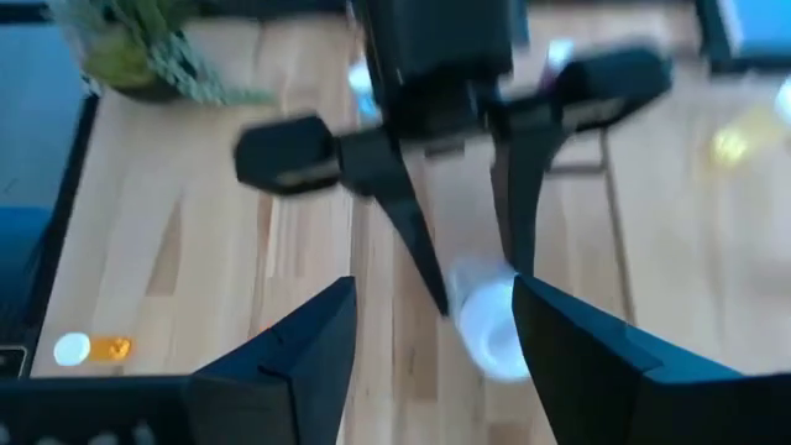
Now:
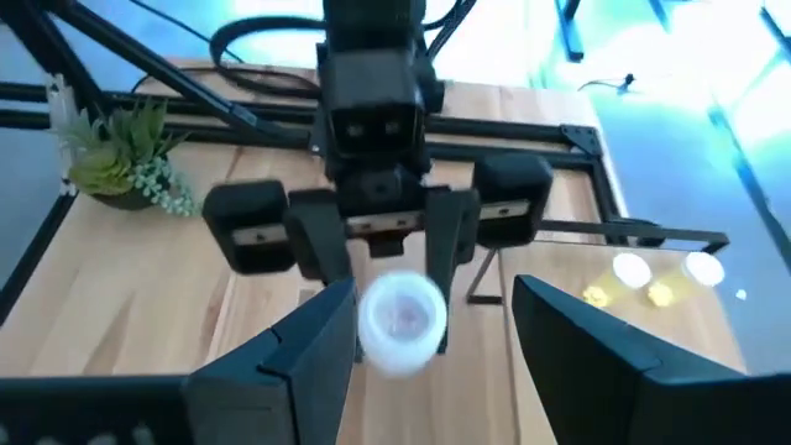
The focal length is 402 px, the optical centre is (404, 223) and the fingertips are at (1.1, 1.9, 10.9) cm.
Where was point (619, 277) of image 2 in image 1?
[778, 112]
